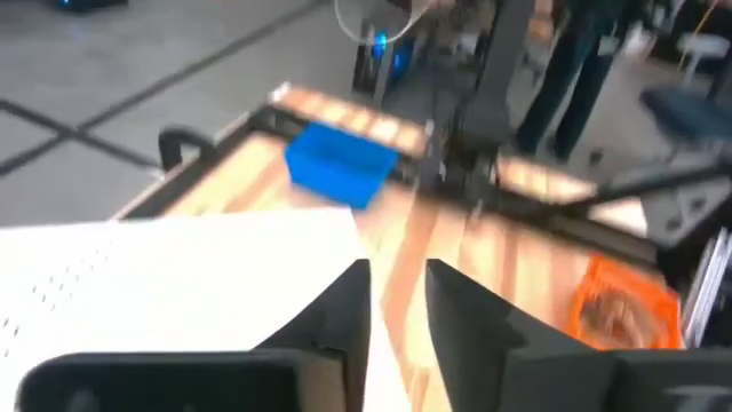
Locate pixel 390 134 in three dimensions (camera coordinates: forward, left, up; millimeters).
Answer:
(750, -45, 151)

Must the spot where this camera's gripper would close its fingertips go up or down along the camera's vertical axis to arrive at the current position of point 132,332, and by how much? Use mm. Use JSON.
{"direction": "down", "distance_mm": 66}

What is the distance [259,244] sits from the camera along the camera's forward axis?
1.066 ft

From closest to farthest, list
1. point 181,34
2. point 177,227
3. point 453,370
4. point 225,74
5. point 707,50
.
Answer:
point 453,370 < point 177,227 < point 707,50 < point 225,74 < point 181,34

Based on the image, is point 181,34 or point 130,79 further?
point 181,34

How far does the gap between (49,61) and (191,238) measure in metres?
3.005

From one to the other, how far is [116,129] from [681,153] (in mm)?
3076

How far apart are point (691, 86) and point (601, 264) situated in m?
2.575

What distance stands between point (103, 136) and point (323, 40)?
206.4 cm

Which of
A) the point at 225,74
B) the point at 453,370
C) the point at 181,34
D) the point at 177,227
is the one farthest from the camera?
the point at 181,34

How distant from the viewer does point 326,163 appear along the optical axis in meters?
0.641

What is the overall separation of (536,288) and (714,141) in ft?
6.692

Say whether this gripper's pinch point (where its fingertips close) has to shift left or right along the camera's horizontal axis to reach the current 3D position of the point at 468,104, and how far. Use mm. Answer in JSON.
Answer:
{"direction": "right", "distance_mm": 132}

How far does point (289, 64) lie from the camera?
291.1 centimetres

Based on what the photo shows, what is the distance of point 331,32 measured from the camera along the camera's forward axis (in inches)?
138.59

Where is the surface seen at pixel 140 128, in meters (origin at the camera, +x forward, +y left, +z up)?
(2.060, 1.281, 0.453)

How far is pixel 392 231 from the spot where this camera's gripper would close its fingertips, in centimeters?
45.1

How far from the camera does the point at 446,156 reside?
0.607 meters

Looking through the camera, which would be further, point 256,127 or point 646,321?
point 256,127

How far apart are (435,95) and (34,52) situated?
2.712 metres

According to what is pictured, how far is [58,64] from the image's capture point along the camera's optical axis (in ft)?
7.844

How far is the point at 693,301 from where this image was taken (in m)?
0.511

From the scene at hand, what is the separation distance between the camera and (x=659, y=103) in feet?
6.846

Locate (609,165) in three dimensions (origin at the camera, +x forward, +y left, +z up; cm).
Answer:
(250.4, -164.3, 30.1)

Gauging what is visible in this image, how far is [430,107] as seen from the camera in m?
2.503

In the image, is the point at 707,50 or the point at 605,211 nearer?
the point at 605,211

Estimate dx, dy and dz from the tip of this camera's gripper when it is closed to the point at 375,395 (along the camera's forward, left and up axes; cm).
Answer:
(14.1, 0.5, -10.7)
